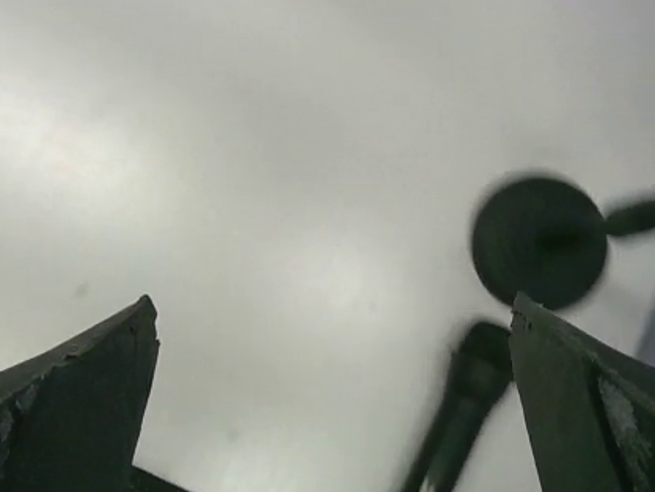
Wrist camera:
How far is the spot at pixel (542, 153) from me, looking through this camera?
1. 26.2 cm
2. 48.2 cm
2

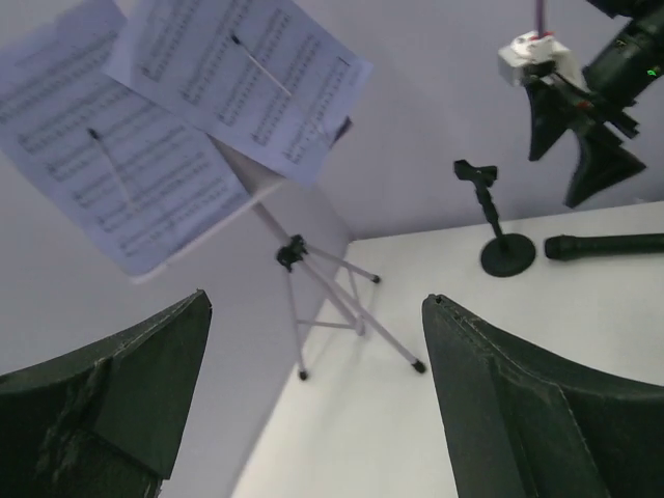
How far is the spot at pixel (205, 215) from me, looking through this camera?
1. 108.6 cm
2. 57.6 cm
2

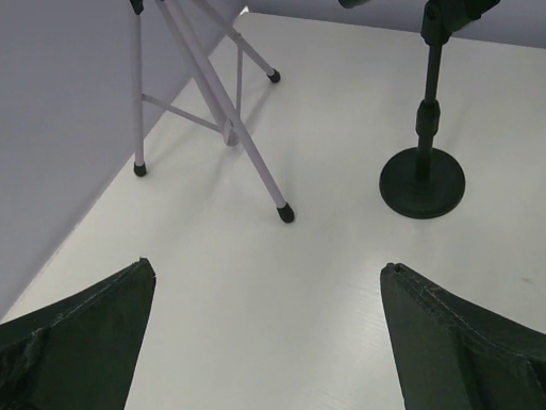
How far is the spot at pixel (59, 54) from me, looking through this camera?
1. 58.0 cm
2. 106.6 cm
1

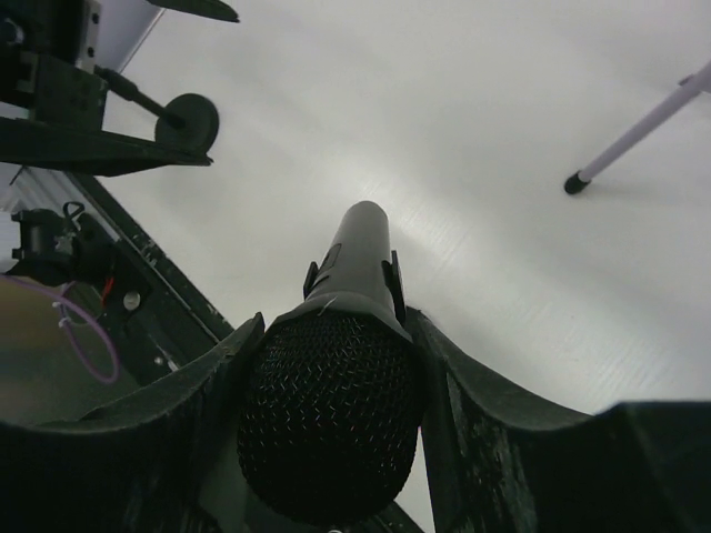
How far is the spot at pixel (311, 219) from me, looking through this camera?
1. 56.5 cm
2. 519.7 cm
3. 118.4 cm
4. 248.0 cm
1

